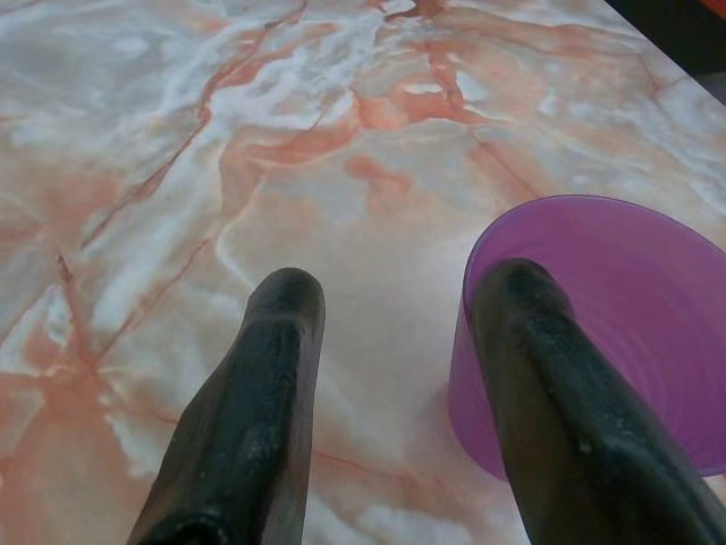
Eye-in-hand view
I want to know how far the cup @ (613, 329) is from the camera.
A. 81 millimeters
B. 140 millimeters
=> B
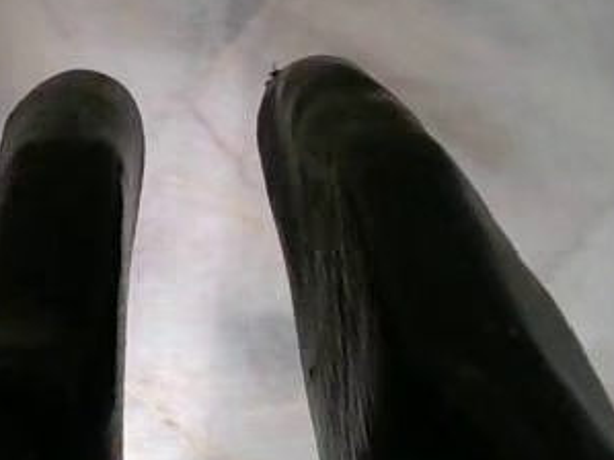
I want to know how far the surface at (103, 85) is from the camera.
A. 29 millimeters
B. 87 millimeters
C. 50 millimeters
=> B
